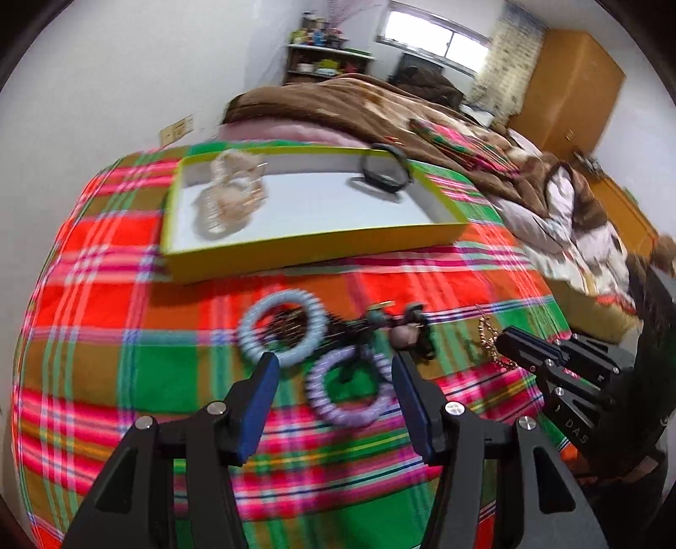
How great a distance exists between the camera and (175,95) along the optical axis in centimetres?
73.6

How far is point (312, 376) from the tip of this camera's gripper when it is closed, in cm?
2.4

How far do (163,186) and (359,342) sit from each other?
26.2cm

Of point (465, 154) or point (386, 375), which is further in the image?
point (465, 154)

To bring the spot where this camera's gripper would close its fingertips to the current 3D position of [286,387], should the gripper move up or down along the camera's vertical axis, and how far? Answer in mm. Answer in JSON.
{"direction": "down", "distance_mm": 22}

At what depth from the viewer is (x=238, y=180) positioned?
0.666ft

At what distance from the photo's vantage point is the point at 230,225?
20.9 cm

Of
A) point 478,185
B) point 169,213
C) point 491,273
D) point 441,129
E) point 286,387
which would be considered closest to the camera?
point 286,387

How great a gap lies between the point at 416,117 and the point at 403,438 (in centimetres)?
104.6

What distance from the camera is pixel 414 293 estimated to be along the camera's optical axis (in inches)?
8.14

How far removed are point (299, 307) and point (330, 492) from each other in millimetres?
115

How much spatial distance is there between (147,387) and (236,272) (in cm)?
10.1

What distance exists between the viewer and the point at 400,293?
0.203m

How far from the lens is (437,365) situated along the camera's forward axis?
17.1 cm

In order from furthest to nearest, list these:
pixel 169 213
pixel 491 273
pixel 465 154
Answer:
pixel 465 154 → pixel 491 273 → pixel 169 213

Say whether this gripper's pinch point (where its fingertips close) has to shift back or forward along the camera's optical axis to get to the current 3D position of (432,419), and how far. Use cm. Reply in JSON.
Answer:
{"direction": "back", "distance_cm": 5.8}

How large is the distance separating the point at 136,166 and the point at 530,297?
0.526 metres

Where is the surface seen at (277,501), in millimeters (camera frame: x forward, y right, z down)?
(101, -29, 111)

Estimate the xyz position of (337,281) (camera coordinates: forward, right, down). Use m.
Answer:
(0.198, 0.003, -0.007)

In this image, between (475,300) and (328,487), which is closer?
(328,487)

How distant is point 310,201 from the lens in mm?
252

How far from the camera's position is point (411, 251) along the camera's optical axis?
0.241m

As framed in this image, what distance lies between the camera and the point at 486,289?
23.0cm

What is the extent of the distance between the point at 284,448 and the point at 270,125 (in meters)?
0.515

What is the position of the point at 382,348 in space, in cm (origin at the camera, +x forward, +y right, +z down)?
(16.9, 3.3, 3.9)

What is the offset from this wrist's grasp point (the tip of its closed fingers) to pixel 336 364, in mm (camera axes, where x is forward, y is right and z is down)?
(25, 2, 10)

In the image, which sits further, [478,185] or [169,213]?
[478,185]
